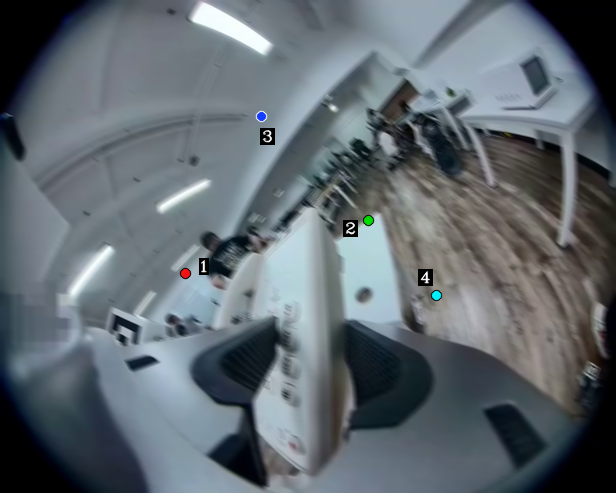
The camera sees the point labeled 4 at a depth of 0.81 m.
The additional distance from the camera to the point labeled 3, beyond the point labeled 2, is 1.62 m.
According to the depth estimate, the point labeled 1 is 4.17 m from the camera.
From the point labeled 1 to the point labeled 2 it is 5.91 m.
